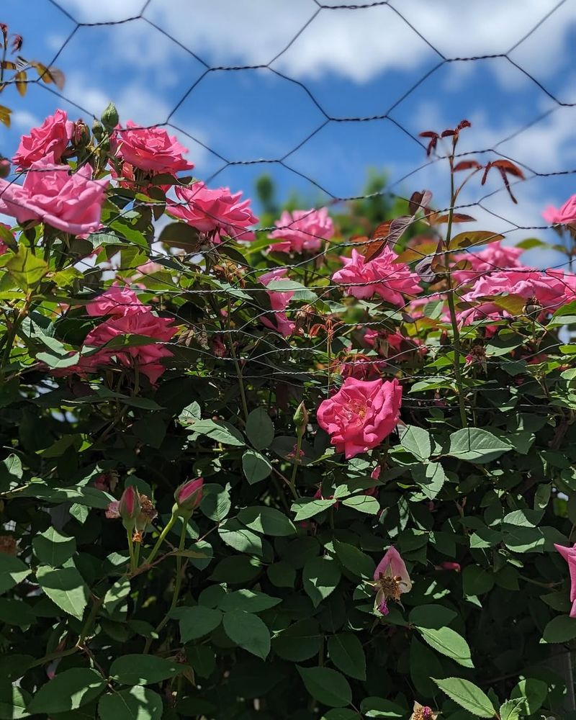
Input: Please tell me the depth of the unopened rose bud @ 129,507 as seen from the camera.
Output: Somewhere near 35 inches.
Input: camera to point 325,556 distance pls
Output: Roughly 38 inches.
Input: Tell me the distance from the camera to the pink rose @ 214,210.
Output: Roughly 41 inches from the viewpoint.
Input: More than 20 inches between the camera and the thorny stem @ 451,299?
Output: Yes.
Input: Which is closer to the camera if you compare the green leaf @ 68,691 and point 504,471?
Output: The green leaf @ 68,691 is closer to the camera.
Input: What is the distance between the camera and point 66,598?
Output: Maybe 34 inches.
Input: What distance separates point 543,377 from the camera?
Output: I'd say 41 inches.
